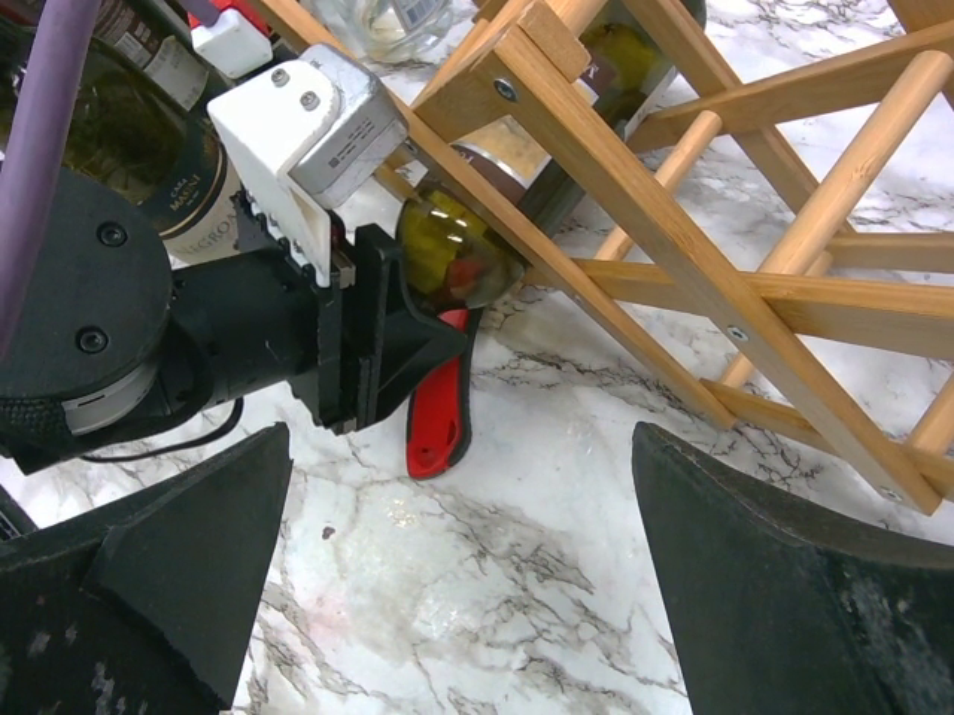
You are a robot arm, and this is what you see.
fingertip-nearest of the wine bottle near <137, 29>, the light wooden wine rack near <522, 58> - the light wooden wine rack
